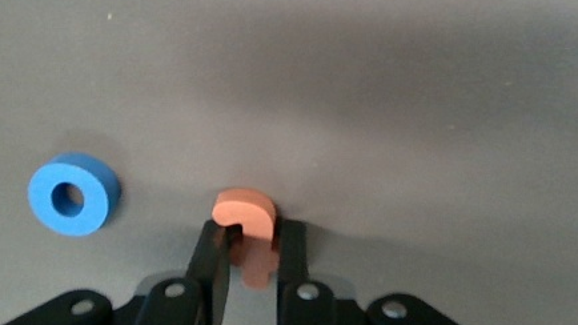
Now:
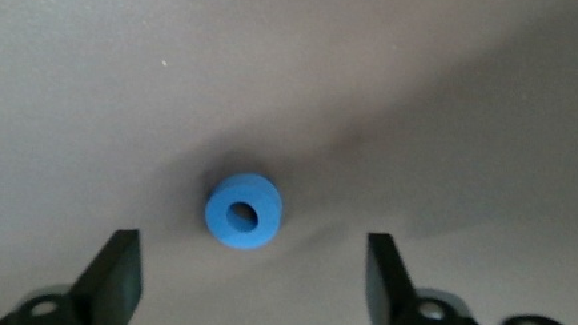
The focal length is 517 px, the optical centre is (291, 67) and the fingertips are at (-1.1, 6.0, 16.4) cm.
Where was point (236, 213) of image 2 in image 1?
[67, 192]
